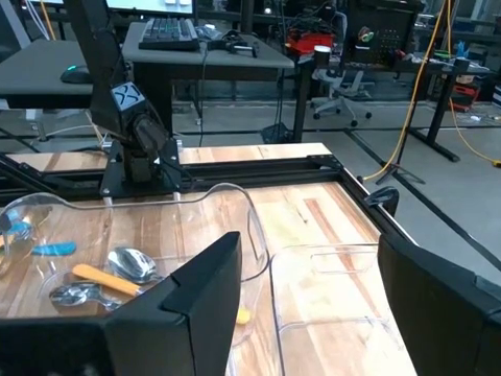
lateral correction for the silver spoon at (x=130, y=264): Left
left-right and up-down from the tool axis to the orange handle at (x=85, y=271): Left by 25.4 centimeters / down by 17.9 centimeters
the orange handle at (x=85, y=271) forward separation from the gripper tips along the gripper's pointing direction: 24.3 centimeters
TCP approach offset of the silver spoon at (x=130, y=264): 25.8 centimeters
